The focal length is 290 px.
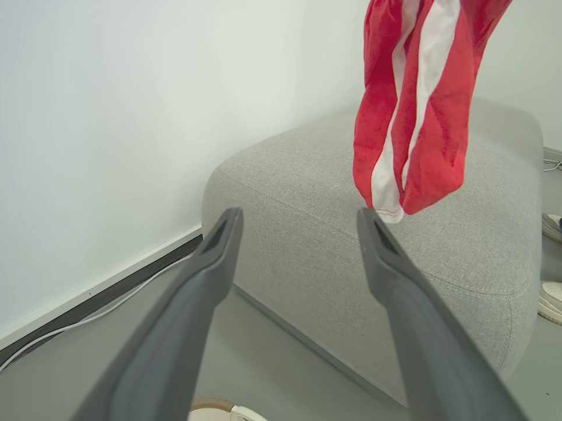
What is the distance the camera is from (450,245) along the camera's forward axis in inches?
13.16

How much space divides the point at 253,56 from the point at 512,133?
25.62 inches

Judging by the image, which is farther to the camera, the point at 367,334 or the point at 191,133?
the point at 191,133

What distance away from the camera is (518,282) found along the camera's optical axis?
1.008 ft

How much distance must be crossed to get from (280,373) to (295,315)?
127 mm

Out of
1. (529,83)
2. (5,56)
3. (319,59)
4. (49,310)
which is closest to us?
(5,56)

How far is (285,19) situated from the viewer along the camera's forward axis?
0.658 m

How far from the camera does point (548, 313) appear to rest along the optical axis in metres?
0.598

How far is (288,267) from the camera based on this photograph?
42.3cm

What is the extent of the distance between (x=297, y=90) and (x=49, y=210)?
0.646 metres

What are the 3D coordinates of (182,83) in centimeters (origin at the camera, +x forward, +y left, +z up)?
(54.5, 19.0, 24.5)

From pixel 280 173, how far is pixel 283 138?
14.5 cm

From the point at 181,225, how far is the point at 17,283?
0.311m

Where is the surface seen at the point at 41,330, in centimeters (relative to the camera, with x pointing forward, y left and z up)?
(51.2, 43.0, -21.6)

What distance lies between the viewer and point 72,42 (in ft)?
1.278

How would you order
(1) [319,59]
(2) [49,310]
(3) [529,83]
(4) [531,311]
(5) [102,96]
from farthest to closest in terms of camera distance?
(3) [529,83] > (1) [319,59] > (2) [49,310] > (5) [102,96] > (4) [531,311]

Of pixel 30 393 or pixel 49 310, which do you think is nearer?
pixel 30 393

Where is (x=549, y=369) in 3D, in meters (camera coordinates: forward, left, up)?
(0.516, -0.515, -0.306)

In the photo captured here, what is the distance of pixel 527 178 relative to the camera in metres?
0.489

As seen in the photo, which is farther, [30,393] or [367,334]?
[30,393]

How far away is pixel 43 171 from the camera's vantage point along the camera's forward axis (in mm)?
429

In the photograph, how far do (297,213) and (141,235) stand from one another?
0.386 meters

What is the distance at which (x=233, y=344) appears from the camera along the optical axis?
1.786 ft
